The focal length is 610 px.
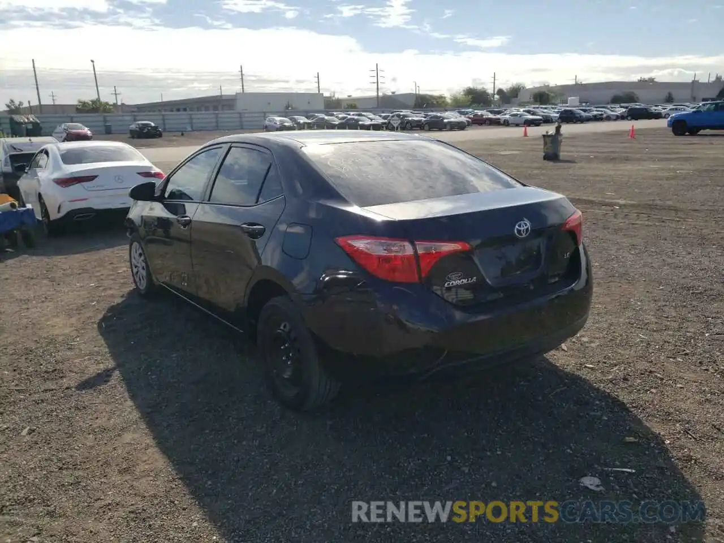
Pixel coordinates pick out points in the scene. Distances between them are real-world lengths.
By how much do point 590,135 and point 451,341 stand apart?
35297 mm

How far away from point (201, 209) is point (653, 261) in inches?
202

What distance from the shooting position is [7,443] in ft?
12.0

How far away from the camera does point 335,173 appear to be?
3.69 meters

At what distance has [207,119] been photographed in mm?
67062

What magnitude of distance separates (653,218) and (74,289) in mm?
8327

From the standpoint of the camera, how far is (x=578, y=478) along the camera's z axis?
3.05 metres

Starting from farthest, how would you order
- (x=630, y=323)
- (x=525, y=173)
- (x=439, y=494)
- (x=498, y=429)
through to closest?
(x=525, y=173)
(x=630, y=323)
(x=498, y=429)
(x=439, y=494)

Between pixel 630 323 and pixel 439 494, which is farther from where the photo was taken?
pixel 630 323

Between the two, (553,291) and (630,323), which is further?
(630,323)

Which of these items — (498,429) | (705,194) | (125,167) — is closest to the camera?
(498,429)

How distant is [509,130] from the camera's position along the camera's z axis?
4947 centimetres

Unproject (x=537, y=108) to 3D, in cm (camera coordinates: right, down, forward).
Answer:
(2227, -2069, 7706)

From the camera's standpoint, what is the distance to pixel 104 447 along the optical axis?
355cm

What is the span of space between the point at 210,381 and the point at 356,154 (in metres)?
1.91

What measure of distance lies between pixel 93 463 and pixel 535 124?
59375 mm

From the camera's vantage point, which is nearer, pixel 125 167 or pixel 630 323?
pixel 630 323

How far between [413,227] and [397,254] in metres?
0.17

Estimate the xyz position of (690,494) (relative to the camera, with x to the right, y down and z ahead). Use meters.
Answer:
(1.56, 1.06, 2.88)

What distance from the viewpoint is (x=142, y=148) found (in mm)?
39062

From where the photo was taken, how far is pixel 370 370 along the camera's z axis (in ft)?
10.5

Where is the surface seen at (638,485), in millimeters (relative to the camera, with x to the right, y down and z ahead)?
(1353, 1048, 2975)

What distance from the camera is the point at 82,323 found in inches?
225
